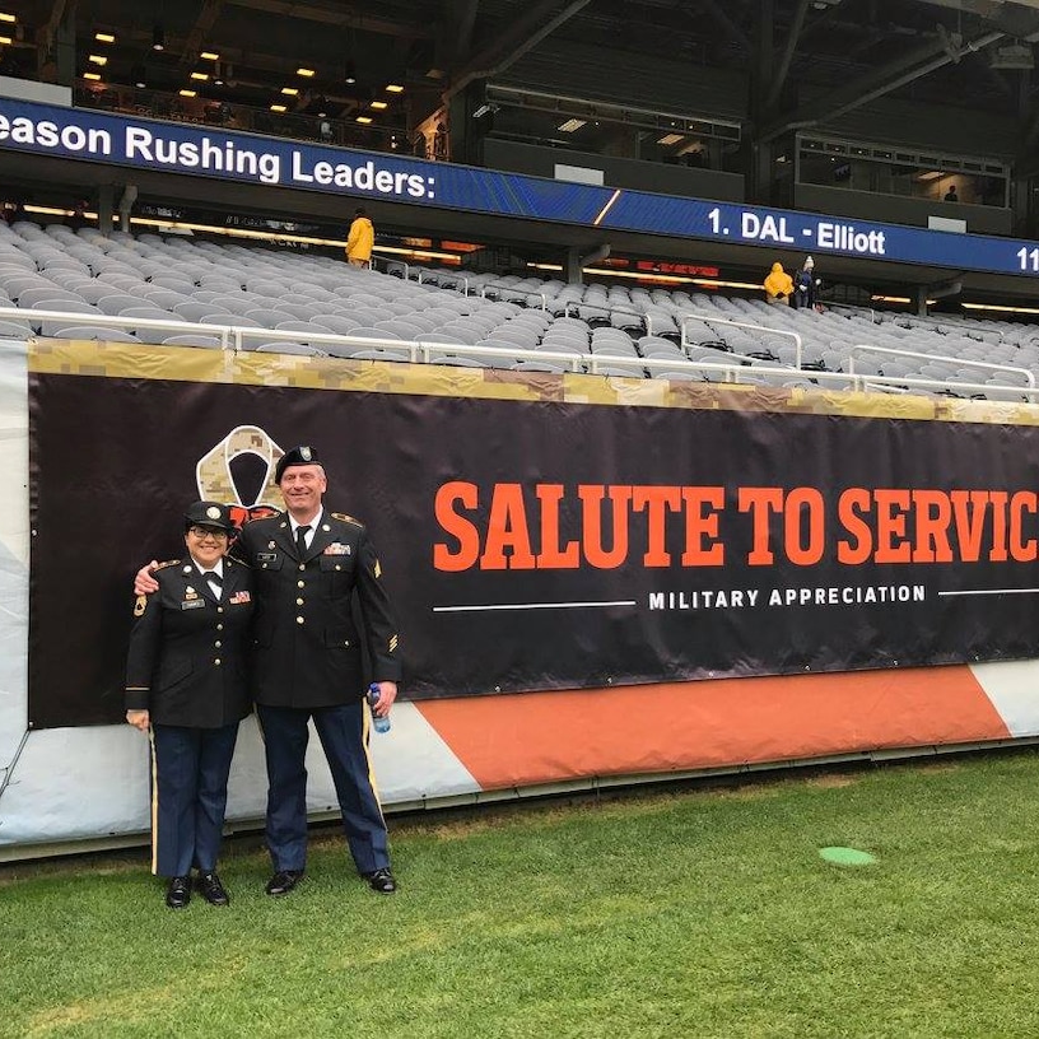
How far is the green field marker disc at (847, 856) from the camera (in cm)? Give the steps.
Edges: (818, 854), (876, 858)
True size ≈ 25.7 cm
Apparent size = √((876 − 818)² + (858 − 854)²) = 58 px
Focal length ≈ 990 px
Depth = focal length × true size / apparent size = 990 × 25.7 / 58 = 438.7 cm
